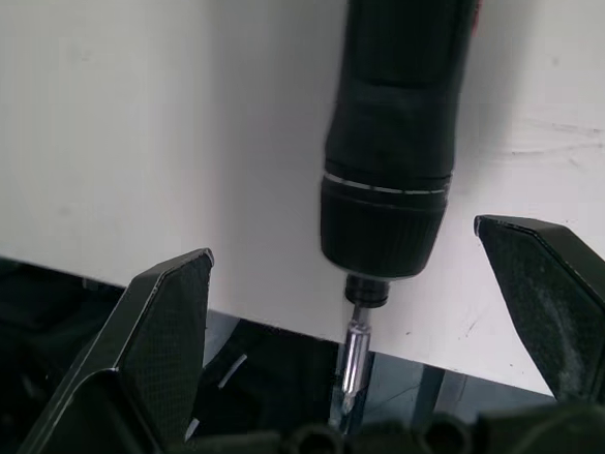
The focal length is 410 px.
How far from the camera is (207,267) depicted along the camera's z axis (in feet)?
0.345

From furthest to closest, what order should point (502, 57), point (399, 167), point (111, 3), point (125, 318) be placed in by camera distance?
1. point (111, 3)
2. point (502, 57)
3. point (399, 167)
4. point (125, 318)

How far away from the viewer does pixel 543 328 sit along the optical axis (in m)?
0.076

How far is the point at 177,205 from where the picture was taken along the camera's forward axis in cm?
17.6

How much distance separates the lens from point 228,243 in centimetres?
17.5

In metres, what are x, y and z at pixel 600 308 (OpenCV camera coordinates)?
(0.046, 0.013, 0.061)

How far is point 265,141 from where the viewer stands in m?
0.155

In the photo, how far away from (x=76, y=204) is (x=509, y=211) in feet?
0.611

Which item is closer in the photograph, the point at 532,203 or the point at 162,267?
the point at 162,267

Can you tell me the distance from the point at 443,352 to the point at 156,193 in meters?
0.137

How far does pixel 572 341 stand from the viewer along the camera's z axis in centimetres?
6.8

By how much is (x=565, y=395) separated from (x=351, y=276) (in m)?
0.067

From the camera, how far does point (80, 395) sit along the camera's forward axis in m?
0.060

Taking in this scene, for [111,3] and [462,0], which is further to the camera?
[111,3]

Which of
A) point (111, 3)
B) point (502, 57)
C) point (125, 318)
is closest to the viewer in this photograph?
point (125, 318)

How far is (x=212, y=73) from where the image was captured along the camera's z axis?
15.3cm

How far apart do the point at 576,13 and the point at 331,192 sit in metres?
0.091

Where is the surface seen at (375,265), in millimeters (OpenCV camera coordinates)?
(21, 11, 116)

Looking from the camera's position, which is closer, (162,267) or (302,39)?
(162,267)

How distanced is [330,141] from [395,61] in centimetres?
2.5

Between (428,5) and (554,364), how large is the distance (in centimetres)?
7.9

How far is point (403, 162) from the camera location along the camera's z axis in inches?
3.70

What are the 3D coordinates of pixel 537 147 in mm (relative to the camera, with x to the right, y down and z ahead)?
(77, -26, 128)
